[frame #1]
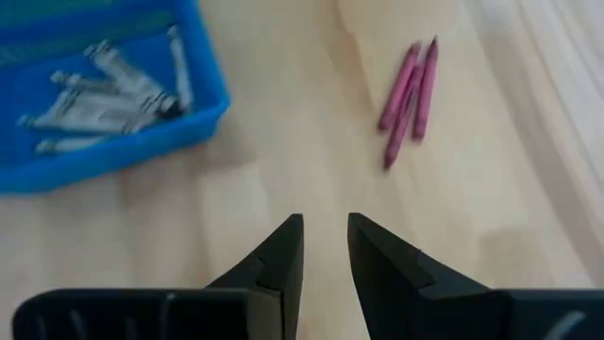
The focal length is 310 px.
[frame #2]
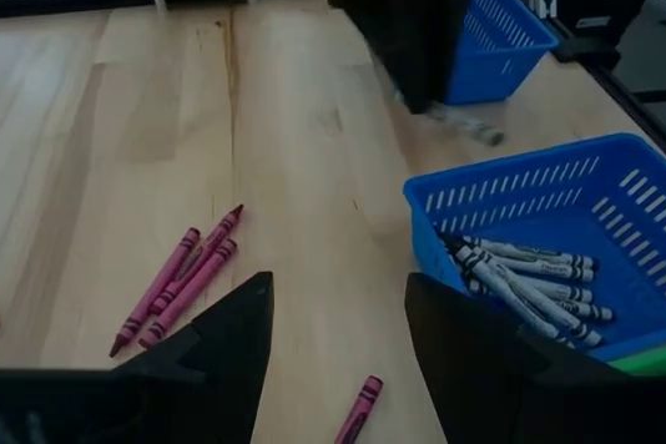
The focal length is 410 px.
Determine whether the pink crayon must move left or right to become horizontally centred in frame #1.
Left
